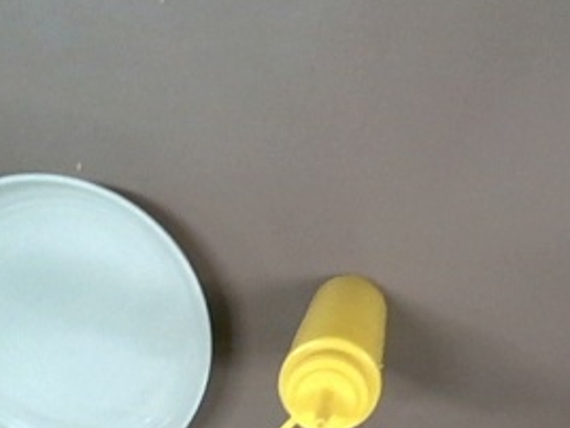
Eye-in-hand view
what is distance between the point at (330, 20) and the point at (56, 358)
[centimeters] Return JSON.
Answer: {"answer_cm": 27.6}
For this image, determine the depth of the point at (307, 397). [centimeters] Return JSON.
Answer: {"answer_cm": 37.4}
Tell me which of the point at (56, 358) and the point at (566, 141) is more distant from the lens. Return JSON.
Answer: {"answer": "point at (56, 358)"}
